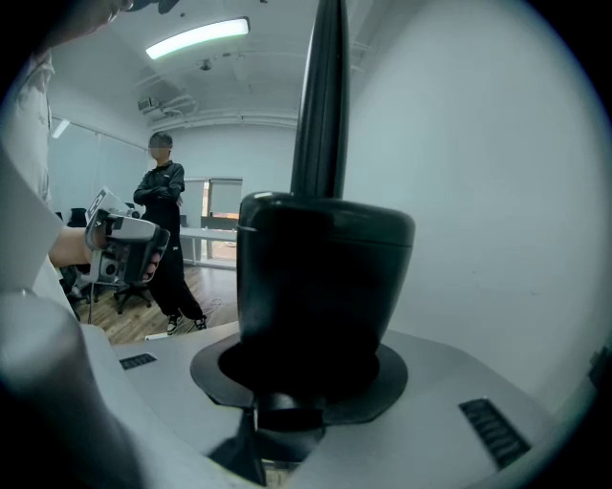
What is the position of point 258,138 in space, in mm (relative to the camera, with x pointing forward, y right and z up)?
(2275, -866, 2025)

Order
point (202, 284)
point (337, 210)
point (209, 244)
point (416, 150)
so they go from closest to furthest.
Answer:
point (337, 210) < point (416, 150) < point (202, 284) < point (209, 244)

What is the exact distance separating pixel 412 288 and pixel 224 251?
123.09 inches

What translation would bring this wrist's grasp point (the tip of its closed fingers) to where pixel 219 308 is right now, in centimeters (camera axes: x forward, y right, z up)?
(143.1, -103.7, -71.2)

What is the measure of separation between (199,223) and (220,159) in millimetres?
1321

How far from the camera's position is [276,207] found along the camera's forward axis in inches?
2.68

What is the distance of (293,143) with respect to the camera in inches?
93.50

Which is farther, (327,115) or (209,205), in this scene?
(209,205)

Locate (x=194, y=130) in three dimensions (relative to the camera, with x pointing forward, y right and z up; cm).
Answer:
(207.9, -229.5, 240.8)

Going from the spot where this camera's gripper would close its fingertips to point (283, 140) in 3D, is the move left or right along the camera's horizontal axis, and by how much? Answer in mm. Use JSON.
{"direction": "left", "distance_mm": 392}

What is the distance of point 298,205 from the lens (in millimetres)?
68

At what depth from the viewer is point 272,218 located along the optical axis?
6.8 centimetres

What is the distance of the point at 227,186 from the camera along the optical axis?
243.0cm

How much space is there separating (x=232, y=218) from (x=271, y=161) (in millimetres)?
1269

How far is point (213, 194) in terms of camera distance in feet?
8.028

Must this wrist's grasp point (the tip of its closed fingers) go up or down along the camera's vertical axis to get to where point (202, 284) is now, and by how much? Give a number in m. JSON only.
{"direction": "down", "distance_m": 0.557}

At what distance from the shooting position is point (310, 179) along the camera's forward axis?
0.244 ft

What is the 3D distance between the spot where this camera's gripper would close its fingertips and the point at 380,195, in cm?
101.7

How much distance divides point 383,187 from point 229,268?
2.783 m

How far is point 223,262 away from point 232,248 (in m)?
0.337

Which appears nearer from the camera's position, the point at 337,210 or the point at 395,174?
the point at 337,210

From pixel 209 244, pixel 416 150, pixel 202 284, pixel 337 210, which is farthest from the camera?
pixel 209 244

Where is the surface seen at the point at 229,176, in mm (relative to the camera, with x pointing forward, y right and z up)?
(2368, -1396, 1299)

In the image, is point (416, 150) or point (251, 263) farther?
point (416, 150)

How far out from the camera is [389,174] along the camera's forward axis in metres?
0.807

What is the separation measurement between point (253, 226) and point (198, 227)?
331.3 centimetres

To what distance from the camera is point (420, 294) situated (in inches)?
21.52
